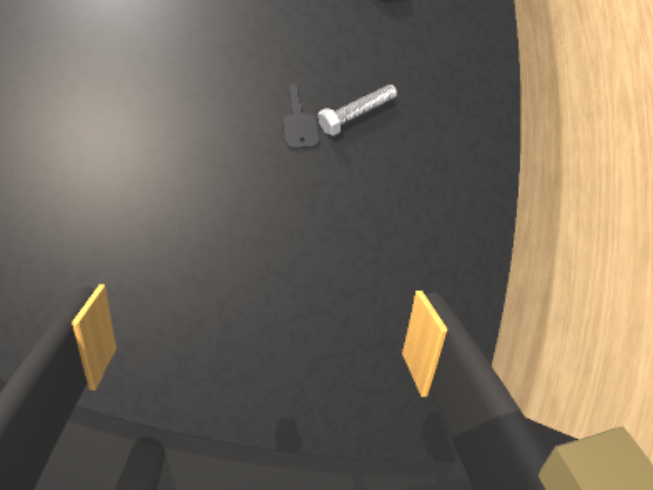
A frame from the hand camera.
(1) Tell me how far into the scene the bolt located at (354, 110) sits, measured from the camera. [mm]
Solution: 310
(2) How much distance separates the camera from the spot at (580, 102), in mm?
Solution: 626
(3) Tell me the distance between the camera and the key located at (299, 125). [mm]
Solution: 308
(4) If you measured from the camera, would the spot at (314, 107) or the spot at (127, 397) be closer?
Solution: spot at (127, 397)
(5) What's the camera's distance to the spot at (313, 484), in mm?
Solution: 1046
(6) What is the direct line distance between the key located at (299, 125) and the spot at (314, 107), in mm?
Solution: 22
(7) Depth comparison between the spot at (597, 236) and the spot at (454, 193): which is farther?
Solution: spot at (597, 236)
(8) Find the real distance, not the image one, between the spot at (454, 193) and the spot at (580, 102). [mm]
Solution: 497
